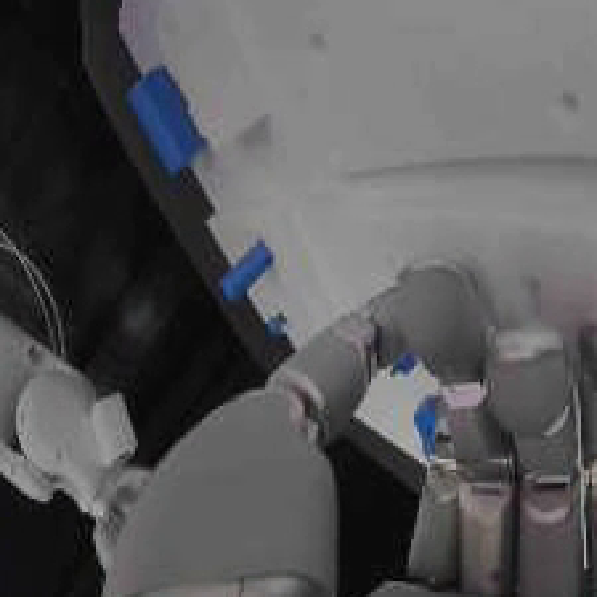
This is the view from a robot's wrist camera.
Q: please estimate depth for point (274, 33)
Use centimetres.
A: 13.7
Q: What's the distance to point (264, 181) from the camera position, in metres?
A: 0.221
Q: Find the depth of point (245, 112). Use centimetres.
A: 17.0
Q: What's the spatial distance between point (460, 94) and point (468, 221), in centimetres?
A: 3.2
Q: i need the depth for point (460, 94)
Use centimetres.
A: 8.3
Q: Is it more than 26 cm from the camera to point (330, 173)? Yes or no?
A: No
